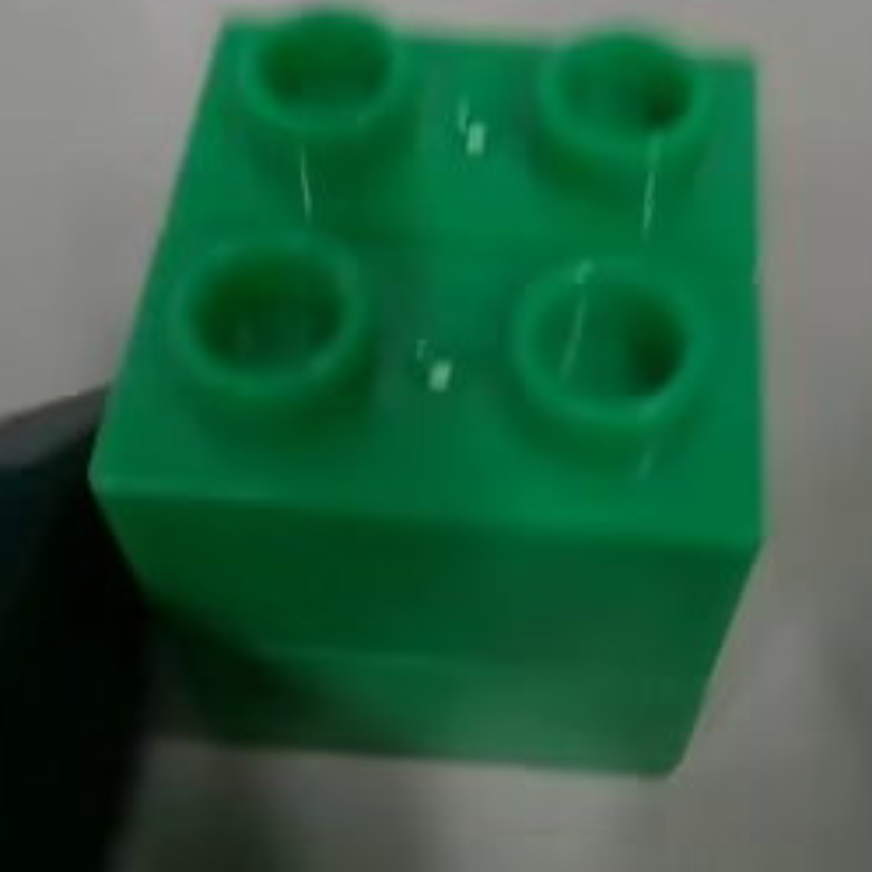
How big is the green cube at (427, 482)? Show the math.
True size ≈ 4.3 cm
Opposite edges: (408, 749), (461, 40)
Size in pixels = √((461 − 408)² + (749 − 40)²) = 711 px
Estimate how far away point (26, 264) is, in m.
0.106
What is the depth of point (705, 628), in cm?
7.3
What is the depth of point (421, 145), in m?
0.078
